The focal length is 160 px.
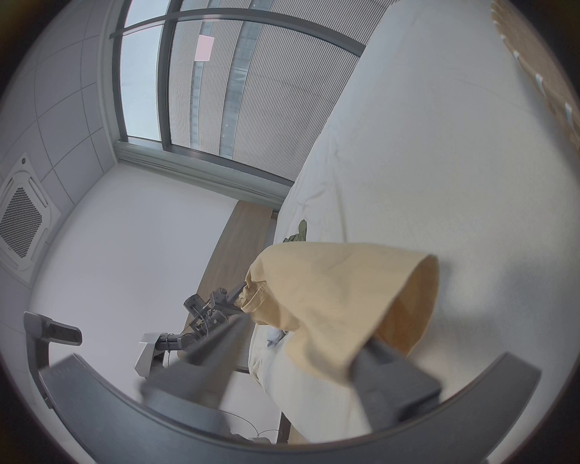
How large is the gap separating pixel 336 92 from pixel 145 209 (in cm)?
211.6

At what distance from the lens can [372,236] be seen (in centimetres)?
24.8

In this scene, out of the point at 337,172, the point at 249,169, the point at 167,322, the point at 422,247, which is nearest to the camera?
the point at 422,247

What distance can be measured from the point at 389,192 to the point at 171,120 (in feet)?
7.143

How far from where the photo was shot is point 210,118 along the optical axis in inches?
50.10

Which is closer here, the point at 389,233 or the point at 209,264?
the point at 389,233

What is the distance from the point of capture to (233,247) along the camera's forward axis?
1316mm

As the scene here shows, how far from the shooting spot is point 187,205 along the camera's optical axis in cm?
147.4

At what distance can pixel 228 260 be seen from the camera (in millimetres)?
1241

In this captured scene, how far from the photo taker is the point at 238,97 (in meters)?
1.103

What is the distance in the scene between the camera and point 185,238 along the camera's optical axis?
1271mm

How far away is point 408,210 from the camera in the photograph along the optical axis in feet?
0.609

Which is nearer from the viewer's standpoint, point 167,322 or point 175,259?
point 167,322

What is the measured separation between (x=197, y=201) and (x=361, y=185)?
1703 millimetres

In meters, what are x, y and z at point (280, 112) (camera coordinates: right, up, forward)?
(-0.082, 1.077, 1.194)

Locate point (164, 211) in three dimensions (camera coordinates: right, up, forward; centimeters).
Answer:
(-128.1, 21.5, 133.9)

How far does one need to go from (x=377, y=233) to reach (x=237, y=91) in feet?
5.314

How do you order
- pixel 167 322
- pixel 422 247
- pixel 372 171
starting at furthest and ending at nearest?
1. pixel 167 322
2. pixel 372 171
3. pixel 422 247

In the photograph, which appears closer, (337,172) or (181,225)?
(337,172)

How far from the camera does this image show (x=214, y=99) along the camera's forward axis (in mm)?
1121

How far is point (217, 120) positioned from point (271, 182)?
86.1 centimetres

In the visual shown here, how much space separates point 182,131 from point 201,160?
19.11 inches

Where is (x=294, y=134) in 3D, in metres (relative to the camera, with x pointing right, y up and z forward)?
(0.045, 0.934, 1.349)
